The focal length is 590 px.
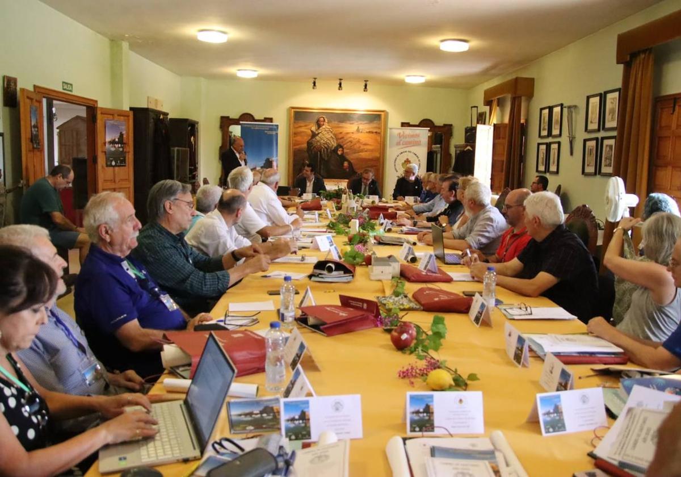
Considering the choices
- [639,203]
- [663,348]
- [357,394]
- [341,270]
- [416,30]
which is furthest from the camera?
[416,30]

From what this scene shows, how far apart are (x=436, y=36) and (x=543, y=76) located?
7.56 ft

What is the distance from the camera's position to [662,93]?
5754 mm

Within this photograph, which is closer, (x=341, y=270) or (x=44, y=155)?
(x=341, y=270)

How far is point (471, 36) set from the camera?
7395 mm

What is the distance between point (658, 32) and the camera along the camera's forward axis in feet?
17.6

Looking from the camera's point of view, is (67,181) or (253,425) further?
(67,181)

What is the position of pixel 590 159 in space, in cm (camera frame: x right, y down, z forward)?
(306, -97, 720)

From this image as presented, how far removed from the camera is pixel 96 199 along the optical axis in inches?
101

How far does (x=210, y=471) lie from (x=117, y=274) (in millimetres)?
1509

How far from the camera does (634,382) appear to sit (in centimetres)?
174

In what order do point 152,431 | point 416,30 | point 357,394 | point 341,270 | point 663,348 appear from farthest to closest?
1. point 416,30
2. point 341,270
3. point 663,348
4. point 357,394
5. point 152,431

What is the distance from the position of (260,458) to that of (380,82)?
1206cm

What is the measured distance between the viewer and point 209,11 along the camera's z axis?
6.54 m

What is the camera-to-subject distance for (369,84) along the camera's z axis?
12.9 metres

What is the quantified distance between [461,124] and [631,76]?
7.30 metres

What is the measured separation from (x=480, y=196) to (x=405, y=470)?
3985 millimetres

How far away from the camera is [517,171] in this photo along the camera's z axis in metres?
9.39

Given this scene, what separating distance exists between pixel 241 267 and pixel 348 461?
208 centimetres

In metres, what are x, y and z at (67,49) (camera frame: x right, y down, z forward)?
(-3.36, -2.32, 7.22)

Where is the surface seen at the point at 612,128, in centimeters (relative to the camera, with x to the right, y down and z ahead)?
(308, -125, 666)

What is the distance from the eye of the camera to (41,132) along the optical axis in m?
6.40
